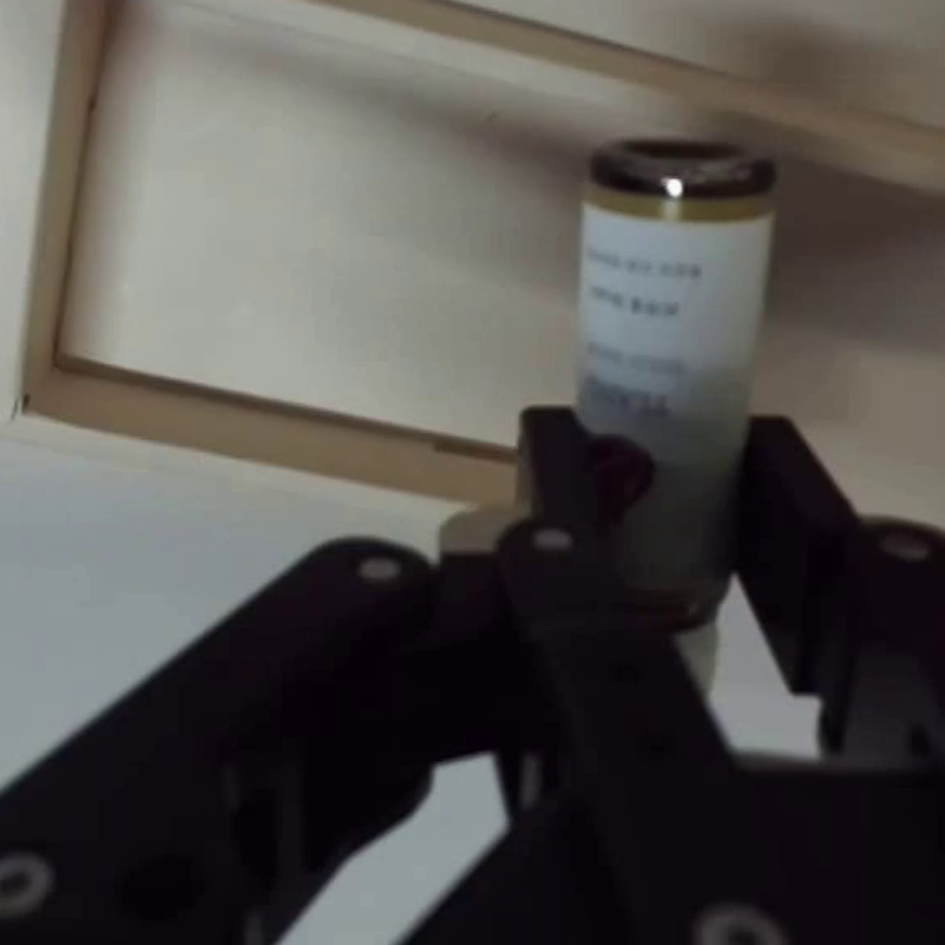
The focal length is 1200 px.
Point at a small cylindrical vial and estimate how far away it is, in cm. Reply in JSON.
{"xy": [670, 287], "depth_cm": 15.3}
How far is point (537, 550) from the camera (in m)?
0.126
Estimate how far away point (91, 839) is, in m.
0.085
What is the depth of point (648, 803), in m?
0.082
